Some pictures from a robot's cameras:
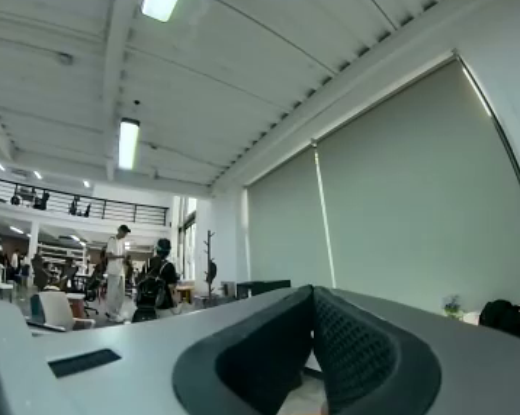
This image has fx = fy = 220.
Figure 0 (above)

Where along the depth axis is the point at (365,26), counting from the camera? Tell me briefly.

I'd estimate 131 cm.

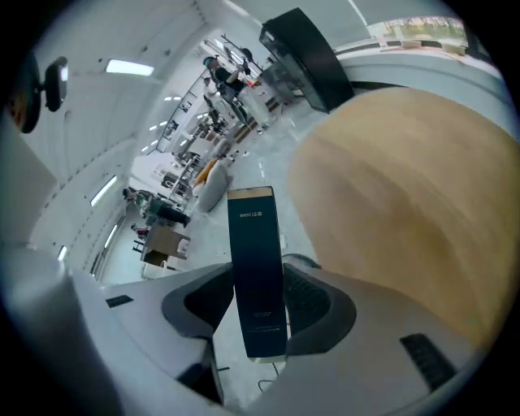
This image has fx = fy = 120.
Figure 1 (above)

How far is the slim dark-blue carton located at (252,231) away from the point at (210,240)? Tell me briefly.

158 cm

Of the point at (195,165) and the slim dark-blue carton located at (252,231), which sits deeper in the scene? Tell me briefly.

The point at (195,165), I'd say.

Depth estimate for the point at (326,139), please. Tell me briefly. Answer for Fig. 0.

Somewhere near 231 cm.

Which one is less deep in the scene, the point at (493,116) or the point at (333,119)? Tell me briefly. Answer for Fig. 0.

That would be the point at (493,116).

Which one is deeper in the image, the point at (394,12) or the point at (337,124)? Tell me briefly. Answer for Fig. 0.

I'd go with the point at (337,124).

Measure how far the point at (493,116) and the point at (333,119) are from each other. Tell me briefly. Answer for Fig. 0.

Somewhere around 147 cm.

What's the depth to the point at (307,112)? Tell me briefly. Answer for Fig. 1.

Looks like 131 cm.

